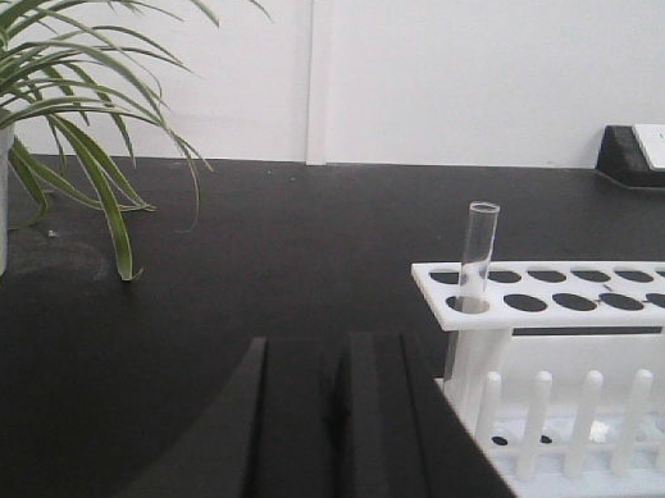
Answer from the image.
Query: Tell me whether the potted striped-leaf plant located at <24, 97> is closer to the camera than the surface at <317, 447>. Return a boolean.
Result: False
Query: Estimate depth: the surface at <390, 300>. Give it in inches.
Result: 21.4
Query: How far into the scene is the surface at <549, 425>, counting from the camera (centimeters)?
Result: 39.3
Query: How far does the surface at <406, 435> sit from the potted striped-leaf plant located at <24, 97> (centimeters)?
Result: 50.0
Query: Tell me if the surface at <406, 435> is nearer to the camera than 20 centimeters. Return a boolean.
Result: True
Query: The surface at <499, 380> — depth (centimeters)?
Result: 32.4
